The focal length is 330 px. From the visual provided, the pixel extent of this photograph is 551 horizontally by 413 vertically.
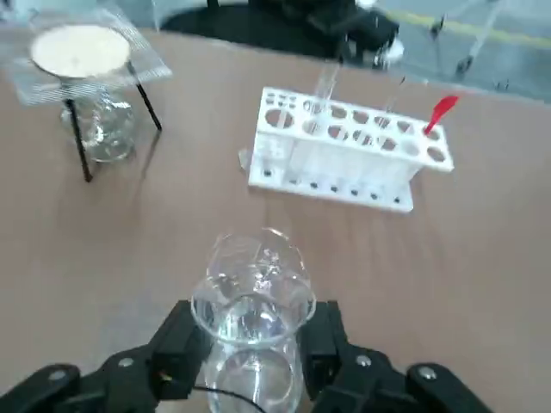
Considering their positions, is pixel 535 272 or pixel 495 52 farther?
pixel 495 52

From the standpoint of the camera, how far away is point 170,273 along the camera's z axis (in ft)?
1.127

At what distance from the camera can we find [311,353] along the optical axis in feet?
0.355

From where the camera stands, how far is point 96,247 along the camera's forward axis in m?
0.344

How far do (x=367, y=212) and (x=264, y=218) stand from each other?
13.6 cm

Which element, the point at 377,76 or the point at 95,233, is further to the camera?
the point at 377,76

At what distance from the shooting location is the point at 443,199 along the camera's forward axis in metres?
0.471

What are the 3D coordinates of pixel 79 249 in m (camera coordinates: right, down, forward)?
(-0.204, 0.041, 0.339)

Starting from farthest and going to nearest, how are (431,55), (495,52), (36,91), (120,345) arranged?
(495,52) → (431,55) → (120,345) → (36,91)

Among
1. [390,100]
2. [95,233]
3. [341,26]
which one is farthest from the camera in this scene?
[341,26]

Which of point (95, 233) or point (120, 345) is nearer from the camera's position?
point (120, 345)

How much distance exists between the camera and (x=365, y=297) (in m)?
0.368

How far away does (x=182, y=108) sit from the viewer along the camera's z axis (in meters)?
0.473

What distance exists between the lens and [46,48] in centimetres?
30.3

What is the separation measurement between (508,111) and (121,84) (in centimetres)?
66.7

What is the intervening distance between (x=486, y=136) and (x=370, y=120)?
31.7cm

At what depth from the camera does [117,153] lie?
400mm

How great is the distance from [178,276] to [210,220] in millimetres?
75

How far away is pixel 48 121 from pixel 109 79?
18.4 cm

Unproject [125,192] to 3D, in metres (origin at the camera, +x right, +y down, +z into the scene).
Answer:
(-0.177, -0.021, 0.384)

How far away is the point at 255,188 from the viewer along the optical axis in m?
0.422

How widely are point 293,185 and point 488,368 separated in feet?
0.969

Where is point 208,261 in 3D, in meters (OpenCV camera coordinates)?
(-0.075, 0.056, 0.359)
